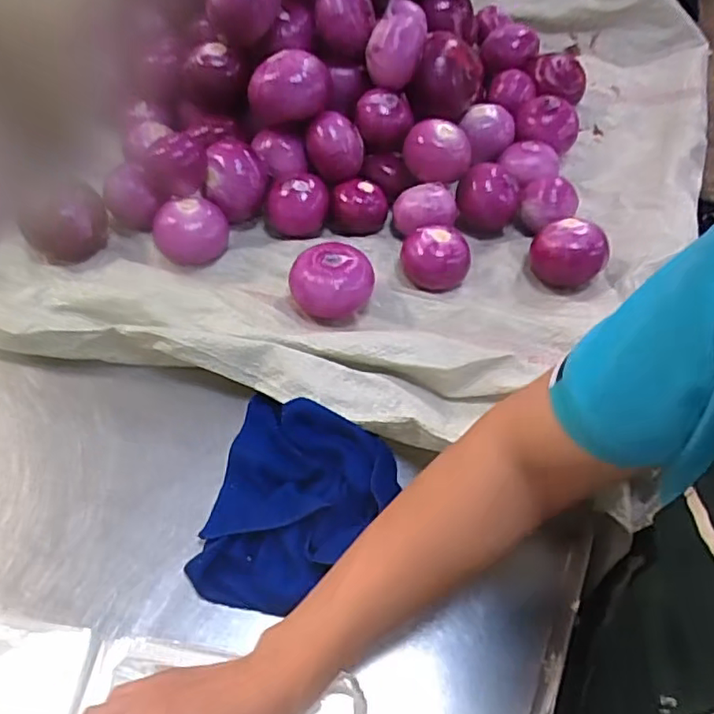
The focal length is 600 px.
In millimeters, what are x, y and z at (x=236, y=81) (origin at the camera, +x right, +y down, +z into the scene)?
(-145, -321, 722)

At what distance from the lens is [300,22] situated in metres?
0.72

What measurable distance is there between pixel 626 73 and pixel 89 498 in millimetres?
966

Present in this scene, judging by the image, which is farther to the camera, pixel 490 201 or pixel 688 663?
pixel 490 201

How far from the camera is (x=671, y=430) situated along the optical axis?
0.955 ft

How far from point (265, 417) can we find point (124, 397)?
147 millimetres

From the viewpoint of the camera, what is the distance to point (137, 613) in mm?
439

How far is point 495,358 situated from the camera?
55.8cm

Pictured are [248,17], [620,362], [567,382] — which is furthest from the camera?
[248,17]

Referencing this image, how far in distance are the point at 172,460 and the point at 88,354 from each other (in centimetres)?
13.7

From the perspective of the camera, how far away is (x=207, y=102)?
75.0 centimetres

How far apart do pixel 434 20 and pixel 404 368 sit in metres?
0.56

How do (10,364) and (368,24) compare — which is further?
(368,24)

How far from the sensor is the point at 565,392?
340 millimetres

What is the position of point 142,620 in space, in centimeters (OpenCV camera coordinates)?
(-16.6, 20.3, 43.6)

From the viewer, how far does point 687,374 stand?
10.59 inches

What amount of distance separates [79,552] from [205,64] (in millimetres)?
553

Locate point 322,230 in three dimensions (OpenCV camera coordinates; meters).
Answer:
(-0.044, -0.147, 0.722)

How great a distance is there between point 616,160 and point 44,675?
33.91 inches

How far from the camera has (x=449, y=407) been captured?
563 millimetres

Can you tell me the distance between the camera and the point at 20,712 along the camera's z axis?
1.230 feet

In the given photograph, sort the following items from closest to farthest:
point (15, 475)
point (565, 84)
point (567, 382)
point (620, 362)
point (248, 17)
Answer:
1. point (620, 362)
2. point (567, 382)
3. point (15, 475)
4. point (248, 17)
5. point (565, 84)
